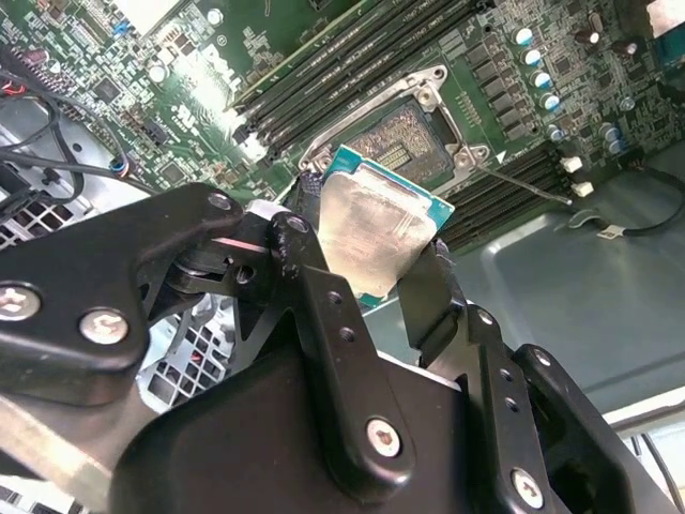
Prompt: the depth at the cpu at x=376, y=227 in centimetres? Reply in plain English.
Response: It's 14.5cm away.

Prompt: From the camera's point of view, how much farther is the spot at pixel x=107, y=186 than the spot at pixel x=501, y=463 in centimetres? Reply in plain English.
Response: Estimated 22.4cm.

Prompt: Using depth, how far is the thin metal lever at x=523, y=182 from the spot at pixel x=553, y=322 in centimetres? Reply in plain English.
Response: It's about 9.4cm.

Prompt: The thin metal lever at x=523, y=182 closer than 10cm to the lens? Write 1 for yes and 0 for no.
Response: 0

